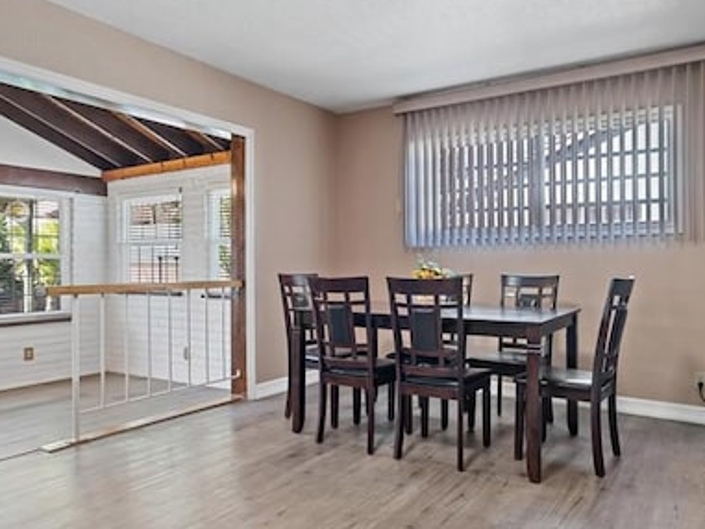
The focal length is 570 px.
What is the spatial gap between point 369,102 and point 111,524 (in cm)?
403

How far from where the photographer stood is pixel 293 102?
17.2 ft

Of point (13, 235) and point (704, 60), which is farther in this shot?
point (13, 235)

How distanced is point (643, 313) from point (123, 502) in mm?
3512

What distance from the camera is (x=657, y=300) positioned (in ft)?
13.0

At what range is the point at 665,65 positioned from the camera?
3.79m

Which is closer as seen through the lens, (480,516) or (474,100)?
(480,516)

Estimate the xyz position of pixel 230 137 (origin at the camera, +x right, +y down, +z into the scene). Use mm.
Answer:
(-989, -1038, 4791)

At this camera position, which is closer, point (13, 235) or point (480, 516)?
point (480, 516)

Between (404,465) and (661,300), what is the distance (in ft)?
7.48

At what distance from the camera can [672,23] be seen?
11.2 ft

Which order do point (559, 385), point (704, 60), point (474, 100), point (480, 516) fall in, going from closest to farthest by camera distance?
point (480, 516) → point (559, 385) → point (704, 60) → point (474, 100)

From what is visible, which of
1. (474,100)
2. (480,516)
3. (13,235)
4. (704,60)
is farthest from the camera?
(13,235)

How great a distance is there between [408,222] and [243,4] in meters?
2.39

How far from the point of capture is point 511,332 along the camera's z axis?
288 centimetres

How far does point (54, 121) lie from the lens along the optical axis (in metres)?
5.70

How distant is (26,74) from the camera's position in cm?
333

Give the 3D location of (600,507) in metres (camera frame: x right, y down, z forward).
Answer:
(1.11, 1.08, 2.45)

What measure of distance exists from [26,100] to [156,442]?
3627mm

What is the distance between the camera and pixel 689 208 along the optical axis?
3786mm

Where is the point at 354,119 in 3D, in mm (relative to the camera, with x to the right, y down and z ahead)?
(31, -1406, 5574)

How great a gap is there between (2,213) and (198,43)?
3123 mm

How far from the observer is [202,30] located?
3760 mm
